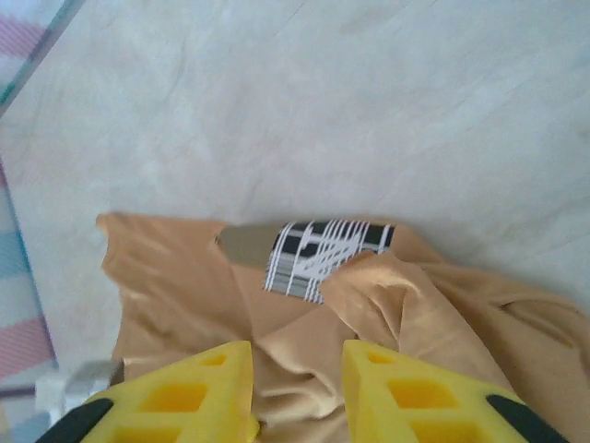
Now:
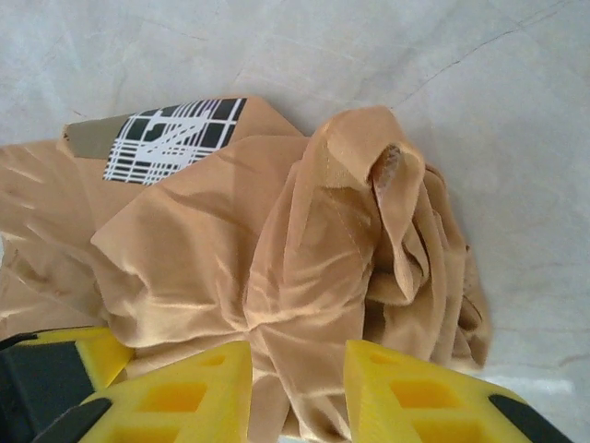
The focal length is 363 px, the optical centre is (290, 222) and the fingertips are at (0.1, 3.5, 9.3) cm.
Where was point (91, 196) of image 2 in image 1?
[250, 301]
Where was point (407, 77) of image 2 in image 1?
[557, 230]
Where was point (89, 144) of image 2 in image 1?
[245, 253]
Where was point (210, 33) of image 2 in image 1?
[354, 160]
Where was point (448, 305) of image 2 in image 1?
out of view
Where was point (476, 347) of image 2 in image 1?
out of view
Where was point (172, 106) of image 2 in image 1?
[320, 223]
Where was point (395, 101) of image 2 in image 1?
[544, 247]
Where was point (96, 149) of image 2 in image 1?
[252, 260]
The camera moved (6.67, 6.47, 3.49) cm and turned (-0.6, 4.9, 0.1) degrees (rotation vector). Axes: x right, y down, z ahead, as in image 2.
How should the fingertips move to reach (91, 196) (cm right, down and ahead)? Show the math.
In image 1: (250, 301)
Lens distortion: small
With the camera's turn undone = (250, 301) rotated by (0.6, -4.9, -0.1) degrees = (218, 298)
Shift in x = 218 - 91 = 127 px
Pixels from centre = 218 - 290 = -72 px
Depth = (focal length * move right - pixels from centre * move ahead) / shift = (363 * 6.67 - (-72) * 3.49) / 127 = (2421.21 - (-251.28)) / 127 = 2672.49 / 127 = 21.0 cm
Right of the camera = (x - centre x) * depth / focal length = (91 - 290) * 21.0 / 363 = -11.5 cm
Down from the camera = (y - centre y) * depth / focal length = (196 - 222) * 21.0 / 363 = -1.5 cm
From the fingertips = (right, down, depth) - fingertips = (-11.5, -1.5, 21.0) - (0.1, 3.5, 9.3) = (-11.6, -5.0, 11.7) cm
Would the fingertips close on that exact spot? no
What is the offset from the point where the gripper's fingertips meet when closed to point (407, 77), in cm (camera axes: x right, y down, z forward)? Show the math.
In image 1: (557, 230)
Lens distortion: small
With the camera's turn undone = (557, 230) rotated by (0.6, -4.9, -0.1) degrees = (512, 225)
Shift in y = 225 - 77 = 148 px
Pixels from centre = 225 - 222 = 3 px
Depth = (focal length * move down - pixels from centre * move ahead) / shift = (363 * 6.47 - 3 * 3.49) / 148 = (2348.61 - 10.47) / 148 = 2338.14 / 148 = 15.8 cm
Right of the camera = (x - centre x) * depth / focal length = (407 - 290) * 15.8 / 363 = 5.1 cm
Down from the camera = (y - centre y) * depth / focal length = (77 - 222) * 15.8 / 363 = -6.3 cm
From the fingertips = (right, down, depth) - fingertips = (5.1, -6.3, 15.8) - (0.1, 3.5, 9.3) = (5.0, -9.8, 6.5) cm
Would the fingertips close on that exact spot? no
